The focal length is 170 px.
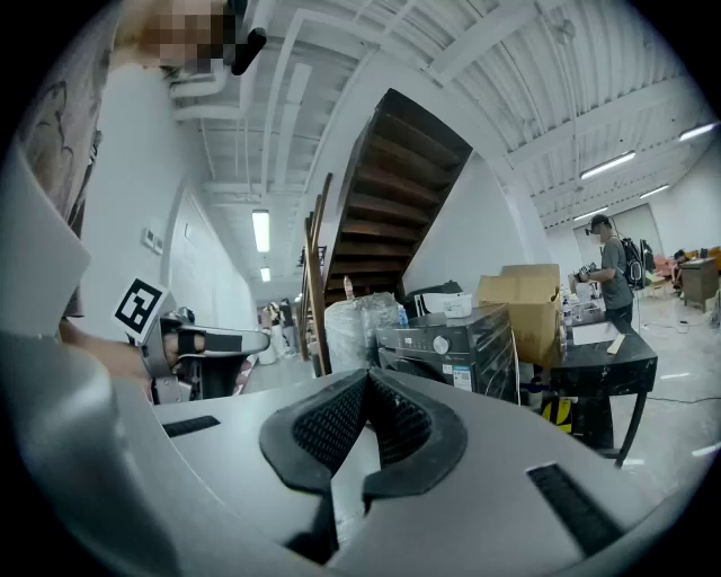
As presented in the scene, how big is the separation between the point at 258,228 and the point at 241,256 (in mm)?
1627

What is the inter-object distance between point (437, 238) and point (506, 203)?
0.895m

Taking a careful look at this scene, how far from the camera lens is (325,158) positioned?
128.5cm

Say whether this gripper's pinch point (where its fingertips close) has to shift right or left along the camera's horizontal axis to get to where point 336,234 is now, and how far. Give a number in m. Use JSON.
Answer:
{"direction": "left", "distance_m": 0.302}

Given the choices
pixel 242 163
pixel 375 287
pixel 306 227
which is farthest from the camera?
pixel 375 287

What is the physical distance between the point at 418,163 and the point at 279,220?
2.100 meters

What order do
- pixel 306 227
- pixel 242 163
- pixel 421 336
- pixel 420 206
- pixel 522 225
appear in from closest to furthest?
pixel 421 336, pixel 242 163, pixel 522 225, pixel 420 206, pixel 306 227

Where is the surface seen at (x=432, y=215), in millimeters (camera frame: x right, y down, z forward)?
(809, -896, 1976)

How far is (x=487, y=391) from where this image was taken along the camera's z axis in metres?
0.518

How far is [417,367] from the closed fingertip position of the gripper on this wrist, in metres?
0.691

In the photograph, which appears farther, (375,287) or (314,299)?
(375,287)

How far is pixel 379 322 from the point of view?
4.398ft

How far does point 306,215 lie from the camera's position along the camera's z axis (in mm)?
2132

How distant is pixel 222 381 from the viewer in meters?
0.154

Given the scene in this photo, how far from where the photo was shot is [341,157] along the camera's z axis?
1.311m

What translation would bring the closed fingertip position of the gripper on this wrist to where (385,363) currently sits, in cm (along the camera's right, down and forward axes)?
(10.8, 37.6, 79.4)

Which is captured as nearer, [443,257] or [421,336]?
[421,336]

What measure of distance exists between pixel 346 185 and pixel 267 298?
3.977m

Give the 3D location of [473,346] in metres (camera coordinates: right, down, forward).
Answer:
(0.357, 0.201, 0.502)

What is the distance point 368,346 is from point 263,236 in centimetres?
214.4

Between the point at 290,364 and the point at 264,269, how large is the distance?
228.2 cm

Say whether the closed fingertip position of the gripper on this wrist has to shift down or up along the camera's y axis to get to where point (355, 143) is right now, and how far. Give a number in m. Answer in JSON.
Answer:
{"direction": "up", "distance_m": 1.241}

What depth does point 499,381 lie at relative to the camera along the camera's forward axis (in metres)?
0.590

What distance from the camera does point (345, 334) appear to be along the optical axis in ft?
4.448

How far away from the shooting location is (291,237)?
113.14 inches

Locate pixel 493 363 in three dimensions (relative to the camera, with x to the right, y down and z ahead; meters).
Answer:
(0.521, 0.317, 0.572)

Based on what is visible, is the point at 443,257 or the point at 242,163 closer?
the point at 242,163
